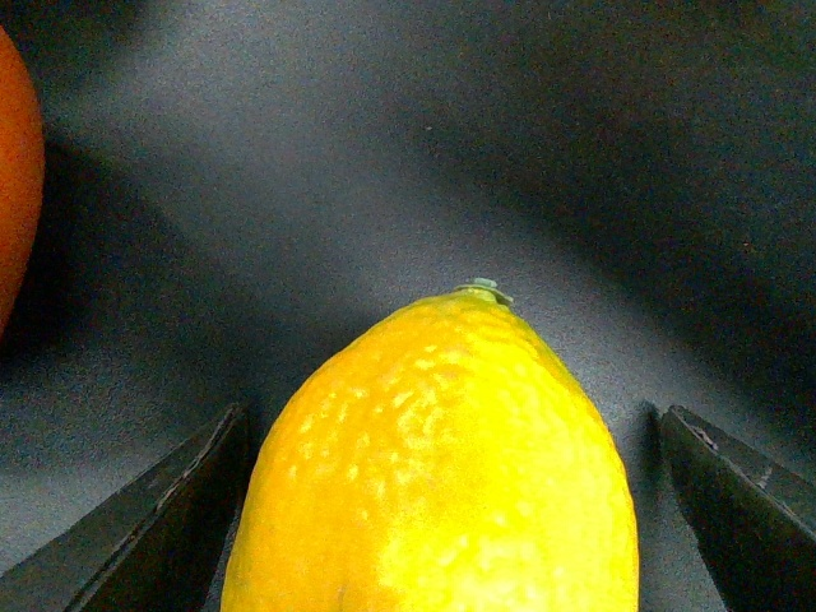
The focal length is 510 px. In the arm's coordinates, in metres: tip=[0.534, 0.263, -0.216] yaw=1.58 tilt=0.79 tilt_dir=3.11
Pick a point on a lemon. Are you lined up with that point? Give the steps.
Lemon: pixel (440, 460)
Spot straight below the gripper: (447, 426)
Gap right in the picture ≈ -0.006 m
Gap up in the picture ≈ -0.006 m
Picture right, in the arm's axes = (cos(yaw), sin(yaw)) = (cos(1.58), sin(1.58)) = (-0.009, 1.000)
Picture up, in the arm's axes = (-sin(yaw), cos(yaw)) = (-1.000, -0.009)
Move = gap right × picture right + gap up × picture up = -0.006 × (-0.009, 1.000) + (-0.006) × (-1.000, -0.009) = (0.006, -0.006) m
Target = tip + move = (0.534, 0.263) + (0.006, -0.006) = (0.540, 0.257) m
Distance to move = √(0.006² + (-0.006)²) = 0.008 m
Lined up (within 0.02 m)? 0.008 < 0.02, so yes
